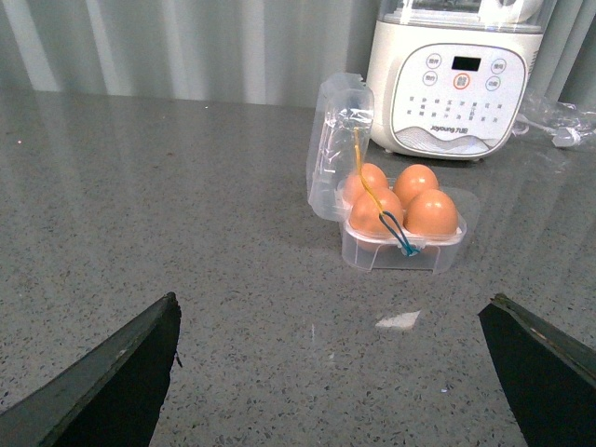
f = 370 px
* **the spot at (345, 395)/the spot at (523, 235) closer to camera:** The spot at (345, 395).
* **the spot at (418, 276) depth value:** 30.3 centimeters.
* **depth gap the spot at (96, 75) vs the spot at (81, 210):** 36.8 centimeters.
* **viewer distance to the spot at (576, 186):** 48.2 centimeters.
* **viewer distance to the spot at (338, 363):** 22.7 centimeters.
